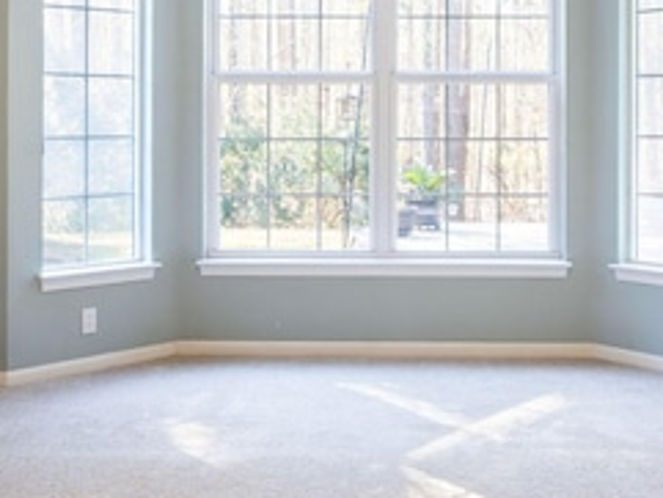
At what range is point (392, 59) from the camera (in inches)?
194

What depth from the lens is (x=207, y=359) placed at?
4.91 m

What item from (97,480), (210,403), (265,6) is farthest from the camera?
(265,6)

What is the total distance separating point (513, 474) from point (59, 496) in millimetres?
1443

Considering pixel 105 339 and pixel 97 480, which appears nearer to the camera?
pixel 97 480

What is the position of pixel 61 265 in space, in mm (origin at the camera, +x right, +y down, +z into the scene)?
(-1250, 65, 4640)

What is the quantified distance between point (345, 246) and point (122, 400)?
1415mm

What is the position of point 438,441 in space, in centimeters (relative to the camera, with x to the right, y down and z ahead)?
(39, 68, 365)

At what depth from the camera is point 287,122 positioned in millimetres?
4992

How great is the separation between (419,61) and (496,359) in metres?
1.53

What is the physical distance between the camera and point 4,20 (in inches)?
168

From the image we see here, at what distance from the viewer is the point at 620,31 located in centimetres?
466

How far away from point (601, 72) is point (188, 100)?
2067mm

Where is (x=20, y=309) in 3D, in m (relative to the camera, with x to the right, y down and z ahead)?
(-1.38, 0.26, 4.45)

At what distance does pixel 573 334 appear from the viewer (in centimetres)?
493

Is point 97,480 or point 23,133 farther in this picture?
point 23,133

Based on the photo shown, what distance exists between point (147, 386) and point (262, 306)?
2.59ft

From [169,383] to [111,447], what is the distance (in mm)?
839

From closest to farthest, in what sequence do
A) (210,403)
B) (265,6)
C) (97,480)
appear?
1. (97,480)
2. (210,403)
3. (265,6)

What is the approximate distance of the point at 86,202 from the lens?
4704mm

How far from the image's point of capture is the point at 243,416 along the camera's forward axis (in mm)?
3967

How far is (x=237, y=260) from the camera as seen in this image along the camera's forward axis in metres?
4.96

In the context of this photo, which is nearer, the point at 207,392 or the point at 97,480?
the point at 97,480
